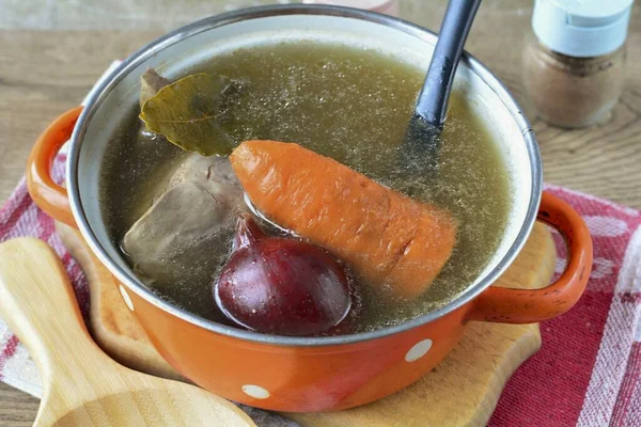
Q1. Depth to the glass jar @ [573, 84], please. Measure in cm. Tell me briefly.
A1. Depth: 70.2 centimetres.

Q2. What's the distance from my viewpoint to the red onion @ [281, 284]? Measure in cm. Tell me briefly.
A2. 49.8 centimetres from the camera.

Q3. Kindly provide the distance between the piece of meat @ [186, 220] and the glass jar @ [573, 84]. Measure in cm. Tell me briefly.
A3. The distance is about 27.9 centimetres.

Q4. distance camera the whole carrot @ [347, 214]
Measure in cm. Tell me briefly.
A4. Close to 52.8 centimetres.

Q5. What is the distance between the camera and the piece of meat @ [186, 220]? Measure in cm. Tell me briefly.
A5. About 53.5 centimetres.

